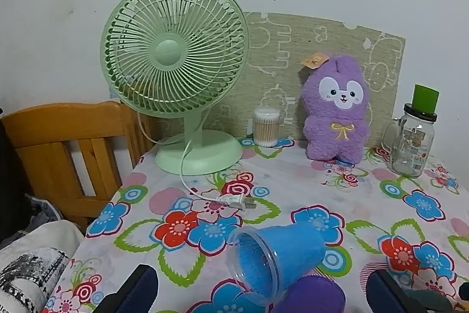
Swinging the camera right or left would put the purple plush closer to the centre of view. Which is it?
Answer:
Right
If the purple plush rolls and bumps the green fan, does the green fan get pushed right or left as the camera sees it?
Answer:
Left
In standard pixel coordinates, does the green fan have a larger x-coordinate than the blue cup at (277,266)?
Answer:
No
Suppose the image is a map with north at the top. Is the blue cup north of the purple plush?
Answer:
No
